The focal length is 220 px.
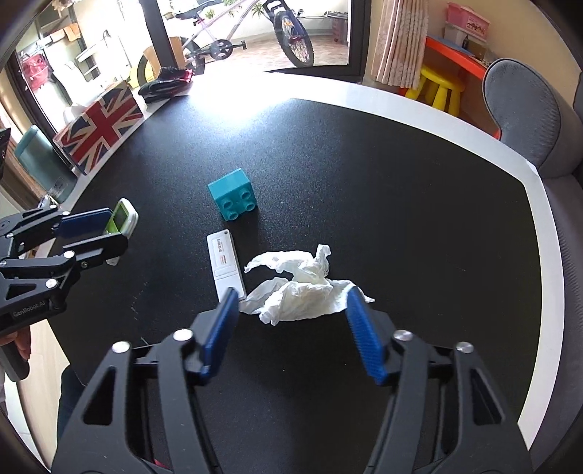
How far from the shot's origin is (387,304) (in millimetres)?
145

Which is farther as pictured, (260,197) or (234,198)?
(260,197)

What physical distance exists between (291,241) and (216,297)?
2.82 inches

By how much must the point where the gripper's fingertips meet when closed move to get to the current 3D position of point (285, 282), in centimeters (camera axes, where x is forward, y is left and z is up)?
(2.1, 0.5, 0.6)

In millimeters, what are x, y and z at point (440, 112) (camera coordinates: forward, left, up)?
(260, -240, 199)

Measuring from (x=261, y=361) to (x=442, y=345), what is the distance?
0.133 metres

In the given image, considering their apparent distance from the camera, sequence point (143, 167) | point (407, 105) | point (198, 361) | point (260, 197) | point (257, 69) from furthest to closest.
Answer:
point (257, 69) > point (407, 105) > point (143, 167) > point (260, 197) > point (198, 361)

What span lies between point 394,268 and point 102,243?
8.26 inches

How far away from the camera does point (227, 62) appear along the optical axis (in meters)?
1.110

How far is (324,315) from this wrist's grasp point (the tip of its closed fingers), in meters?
0.032

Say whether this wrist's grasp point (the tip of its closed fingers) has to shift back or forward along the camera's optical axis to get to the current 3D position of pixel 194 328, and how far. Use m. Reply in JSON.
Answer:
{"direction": "back", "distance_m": 0.051}

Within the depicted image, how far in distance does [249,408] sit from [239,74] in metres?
0.508

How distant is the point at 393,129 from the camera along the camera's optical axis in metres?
0.235

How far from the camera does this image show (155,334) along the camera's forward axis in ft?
0.471

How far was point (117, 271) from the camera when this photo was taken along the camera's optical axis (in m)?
0.172

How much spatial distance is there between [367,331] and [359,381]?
0.241 feet

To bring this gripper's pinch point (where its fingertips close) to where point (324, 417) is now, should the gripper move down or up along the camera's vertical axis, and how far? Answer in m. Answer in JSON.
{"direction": "down", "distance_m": 0.083}

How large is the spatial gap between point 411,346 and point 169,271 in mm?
180

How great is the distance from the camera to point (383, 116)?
0.250 meters

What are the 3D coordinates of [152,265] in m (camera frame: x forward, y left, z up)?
(0.172, 0.124, -0.026)

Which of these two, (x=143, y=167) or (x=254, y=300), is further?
(x=143, y=167)

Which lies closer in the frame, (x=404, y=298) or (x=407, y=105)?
(x=404, y=298)

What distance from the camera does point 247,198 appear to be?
178 millimetres

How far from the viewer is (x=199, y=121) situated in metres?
0.274

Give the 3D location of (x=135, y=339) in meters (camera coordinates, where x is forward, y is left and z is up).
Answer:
(0.141, 0.131, -0.087)

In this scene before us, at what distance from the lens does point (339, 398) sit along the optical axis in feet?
0.385

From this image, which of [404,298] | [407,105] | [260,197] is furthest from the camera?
[407,105]
